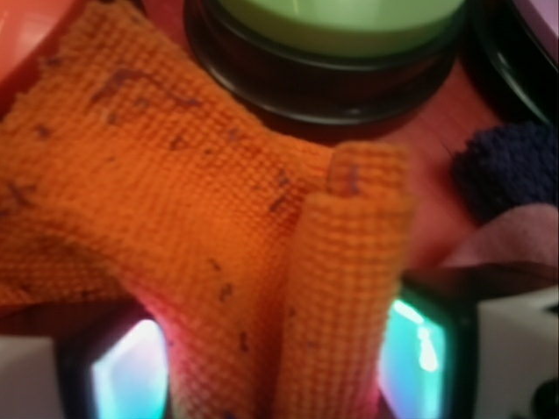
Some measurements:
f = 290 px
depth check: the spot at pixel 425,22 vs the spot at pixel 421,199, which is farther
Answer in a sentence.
Of the spot at pixel 425,22 and the spot at pixel 421,199, the camera is farther from the spot at pixel 421,199.
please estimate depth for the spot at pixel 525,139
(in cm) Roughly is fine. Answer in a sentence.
By my estimate, the spot at pixel 525,139 is 8 cm from the camera.
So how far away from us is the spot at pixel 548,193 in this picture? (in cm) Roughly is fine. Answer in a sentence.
The distance between the lens and the spot at pixel 548,193 is 7 cm.
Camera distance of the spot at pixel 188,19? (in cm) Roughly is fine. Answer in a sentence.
From the lens, the spot at pixel 188,19 is about 9 cm away.
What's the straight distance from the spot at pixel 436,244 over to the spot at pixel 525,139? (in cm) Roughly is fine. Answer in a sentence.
The real-world distance between the spot at pixel 436,244 and the spot at pixel 525,139 is approximately 4 cm.
